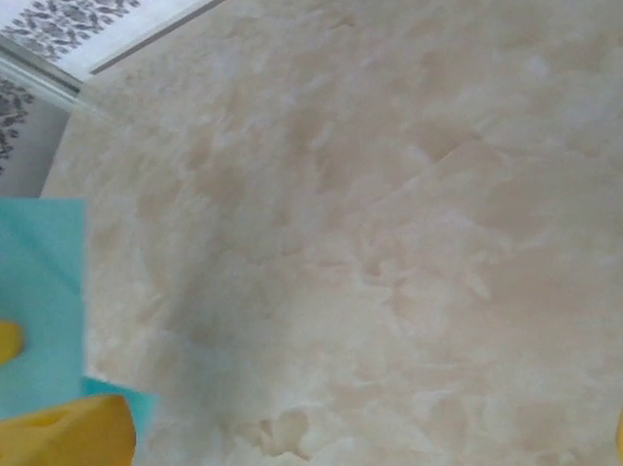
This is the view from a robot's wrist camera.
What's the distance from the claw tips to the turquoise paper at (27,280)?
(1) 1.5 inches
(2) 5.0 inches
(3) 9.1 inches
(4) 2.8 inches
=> 3
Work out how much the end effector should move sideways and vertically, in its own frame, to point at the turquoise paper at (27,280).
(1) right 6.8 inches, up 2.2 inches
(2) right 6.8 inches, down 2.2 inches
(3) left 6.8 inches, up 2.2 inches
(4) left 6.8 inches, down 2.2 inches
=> 4
